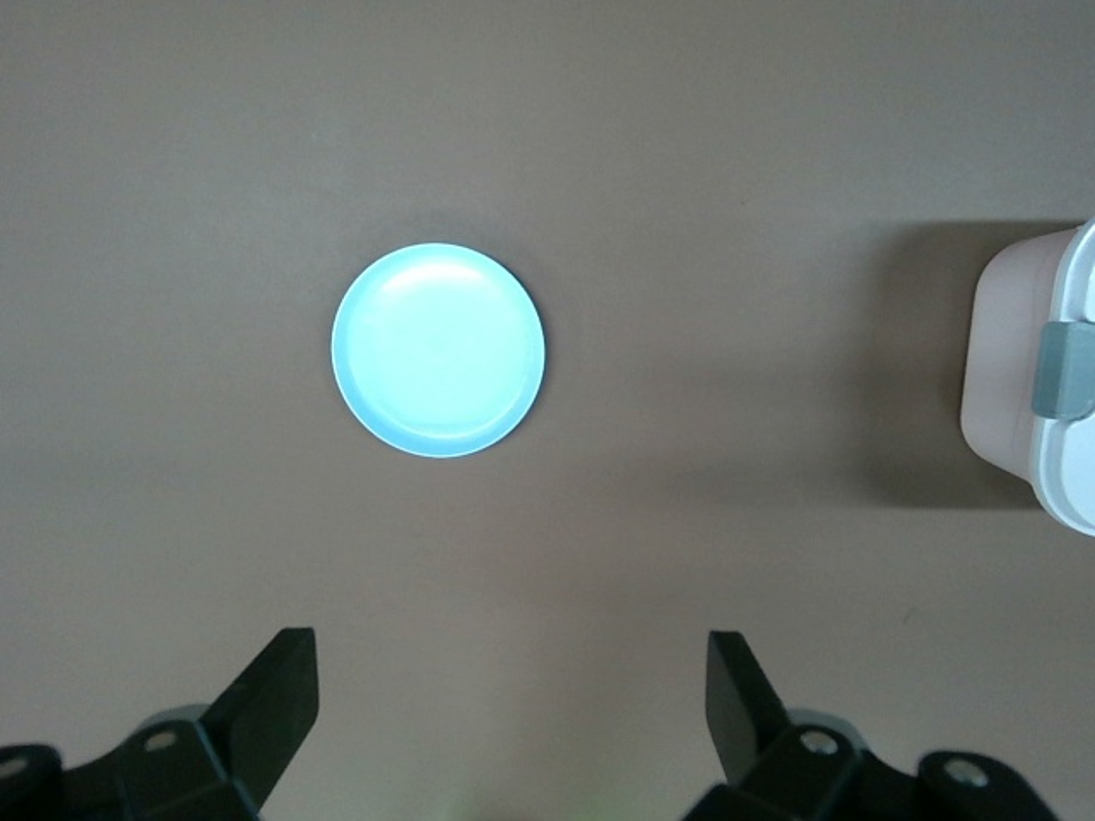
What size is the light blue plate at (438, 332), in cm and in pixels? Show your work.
True size ≈ 18.6 cm
Edges: (362, 274), (514, 426)
Size in pixels = √((514 - 362)² + (426 - 274)²) = 215 px
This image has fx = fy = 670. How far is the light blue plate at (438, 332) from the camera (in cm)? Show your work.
Distance from the camera = focal length · true size / size in pixels = 670 · 18.6 / 215 = 58.0 cm
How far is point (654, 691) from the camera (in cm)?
65.3
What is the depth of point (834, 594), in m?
0.63
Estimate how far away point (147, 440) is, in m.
0.61
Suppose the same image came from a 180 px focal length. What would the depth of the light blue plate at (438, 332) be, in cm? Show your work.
Distance from the camera = focal length · true size / size in pixels = 180 · 18.6 / 215 = 15.6 cm
